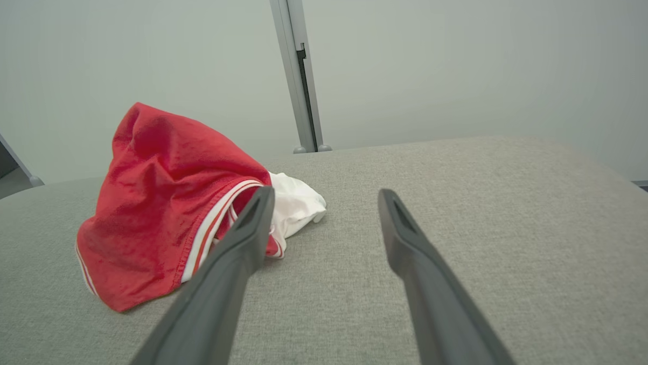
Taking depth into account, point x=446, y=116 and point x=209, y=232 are 637 millimetres apart.
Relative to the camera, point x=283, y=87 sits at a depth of 664 millimetres.
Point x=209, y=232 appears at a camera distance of 218 millimetres.
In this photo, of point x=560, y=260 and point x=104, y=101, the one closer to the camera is point x=560, y=260.
